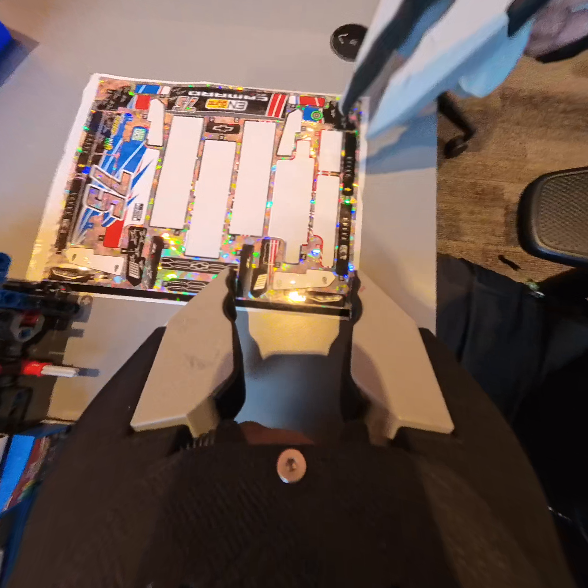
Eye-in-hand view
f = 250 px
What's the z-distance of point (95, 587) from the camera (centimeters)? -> The z-distance from the camera to point (95, 587) is 3.7 cm.
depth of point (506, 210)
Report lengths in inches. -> Point (506, 210) appears at a camera distance of 34.9 in.
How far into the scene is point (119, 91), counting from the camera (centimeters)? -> The range from the camera to point (119, 91) is 17.7 cm.
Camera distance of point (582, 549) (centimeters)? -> Point (582, 549) has a depth from the camera of 14.4 cm.
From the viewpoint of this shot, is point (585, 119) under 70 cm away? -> No.
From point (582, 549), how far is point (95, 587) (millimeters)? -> Measured in 3D, the distance from point (582, 549) to point (95, 587) is 249 mm.
